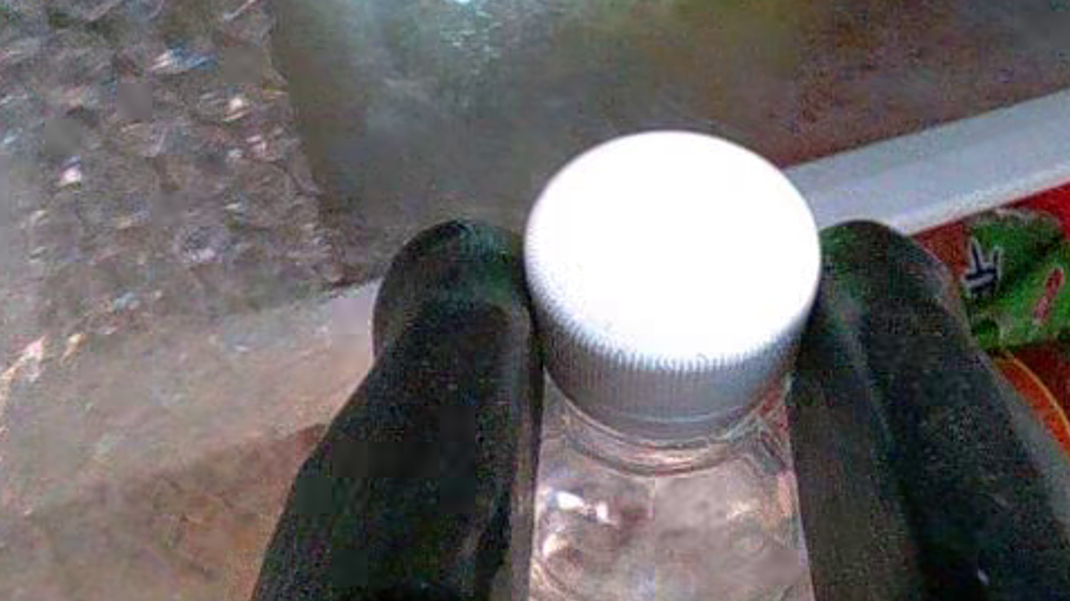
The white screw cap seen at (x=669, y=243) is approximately 1.0 inches in width.
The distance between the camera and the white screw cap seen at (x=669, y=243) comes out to 3.4 inches.
